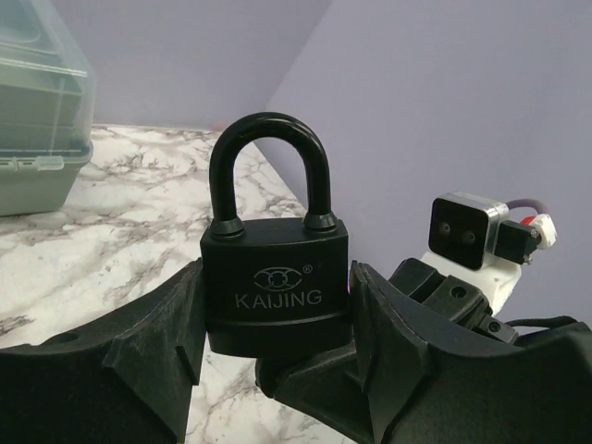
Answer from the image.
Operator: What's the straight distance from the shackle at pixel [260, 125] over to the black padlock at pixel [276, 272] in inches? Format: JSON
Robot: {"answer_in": 1.9}
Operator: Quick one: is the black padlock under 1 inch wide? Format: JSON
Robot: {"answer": false}
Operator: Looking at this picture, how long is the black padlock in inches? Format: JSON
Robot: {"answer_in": 3.3}
